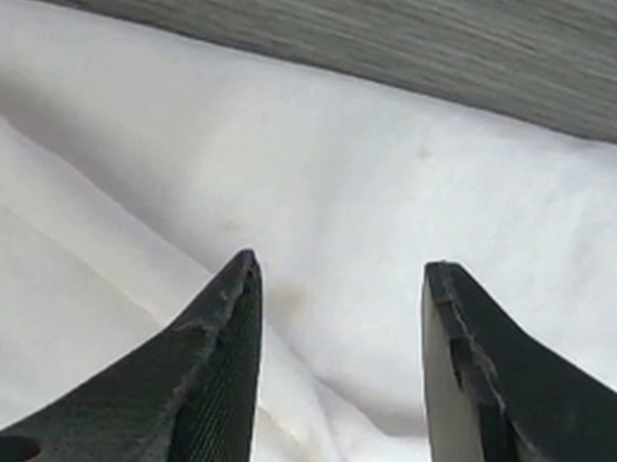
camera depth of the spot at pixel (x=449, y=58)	23.4 centimeters.
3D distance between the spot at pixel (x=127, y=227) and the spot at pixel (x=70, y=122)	2.7 centimeters.
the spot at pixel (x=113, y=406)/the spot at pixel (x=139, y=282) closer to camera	The spot at pixel (x=113, y=406).
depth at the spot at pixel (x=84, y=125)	21.5 centimeters.
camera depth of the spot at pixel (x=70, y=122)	21.4 centimeters.
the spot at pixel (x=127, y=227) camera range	22.1 centimeters.
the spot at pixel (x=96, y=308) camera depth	22.4 centimeters.
